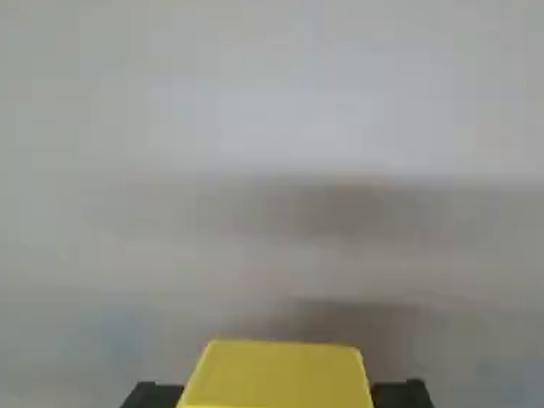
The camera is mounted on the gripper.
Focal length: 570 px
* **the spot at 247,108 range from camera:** 0.270 metres
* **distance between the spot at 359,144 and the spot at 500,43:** 0.080 metres
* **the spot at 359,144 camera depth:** 0.265 metres
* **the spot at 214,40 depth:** 0.269 metres
